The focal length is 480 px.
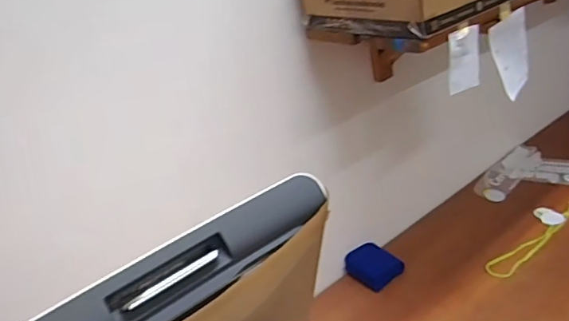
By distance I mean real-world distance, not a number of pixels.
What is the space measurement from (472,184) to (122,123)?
3.433ft

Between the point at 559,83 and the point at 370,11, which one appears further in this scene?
the point at 559,83

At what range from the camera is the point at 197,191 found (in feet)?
3.085

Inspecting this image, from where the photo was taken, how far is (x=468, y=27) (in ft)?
2.483

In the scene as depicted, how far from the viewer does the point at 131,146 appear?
885 millimetres

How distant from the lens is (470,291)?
110.9cm

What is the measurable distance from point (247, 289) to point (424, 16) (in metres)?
0.457

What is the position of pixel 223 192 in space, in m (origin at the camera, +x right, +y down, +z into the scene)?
(-0.114, 0.060, 0.952)

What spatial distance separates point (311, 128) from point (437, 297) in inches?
19.16

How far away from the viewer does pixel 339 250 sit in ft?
4.083

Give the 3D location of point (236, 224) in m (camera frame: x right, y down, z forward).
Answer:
(-0.053, 0.072, 0.566)

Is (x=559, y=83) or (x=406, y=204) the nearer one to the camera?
(x=406, y=204)

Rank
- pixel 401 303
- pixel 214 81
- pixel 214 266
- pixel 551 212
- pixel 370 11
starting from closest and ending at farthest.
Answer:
pixel 214 266
pixel 370 11
pixel 214 81
pixel 401 303
pixel 551 212

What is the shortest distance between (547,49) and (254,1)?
3.910ft

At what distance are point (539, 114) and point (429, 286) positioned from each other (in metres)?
0.843

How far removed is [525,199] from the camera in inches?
52.69

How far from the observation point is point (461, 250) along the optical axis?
122.1cm

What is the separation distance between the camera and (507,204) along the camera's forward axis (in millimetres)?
1341

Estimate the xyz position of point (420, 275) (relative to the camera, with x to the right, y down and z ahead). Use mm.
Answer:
(332, 276, 1173)

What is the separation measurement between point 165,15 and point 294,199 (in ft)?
1.291

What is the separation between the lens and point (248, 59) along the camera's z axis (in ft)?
2.922

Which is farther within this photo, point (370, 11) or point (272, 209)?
point (370, 11)

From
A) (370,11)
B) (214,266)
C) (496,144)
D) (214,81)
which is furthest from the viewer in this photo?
(496,144)
